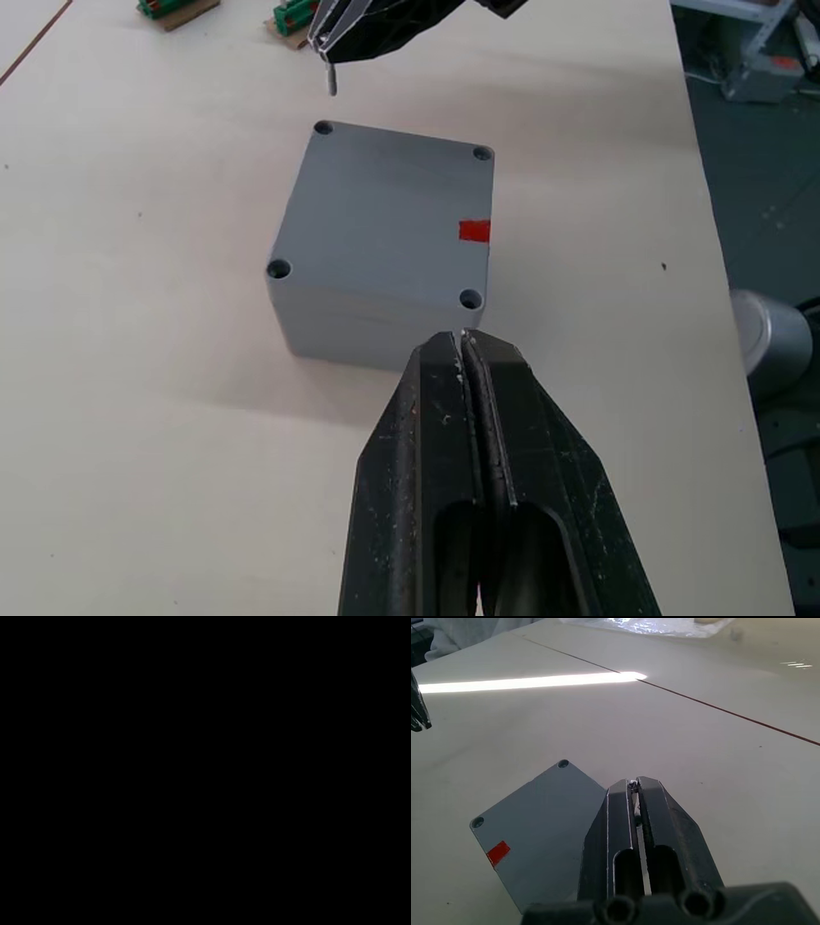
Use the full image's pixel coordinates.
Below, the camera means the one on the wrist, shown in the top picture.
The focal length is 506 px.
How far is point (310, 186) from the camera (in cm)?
17.0
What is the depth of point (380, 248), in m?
0.161
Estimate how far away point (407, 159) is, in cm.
18.1
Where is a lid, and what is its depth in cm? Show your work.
Pixel: (384, 212)
Endpoints: (287, 206), (488, 223)
Apparent span = sqrt((488 - 287)^2 + (223 - 206)^2) = 202 px
Physical span ≈ 6.7 cm
Depth = focal length * physical span / apparent span = 506 * 6.7 / 202 = 16.8 cm
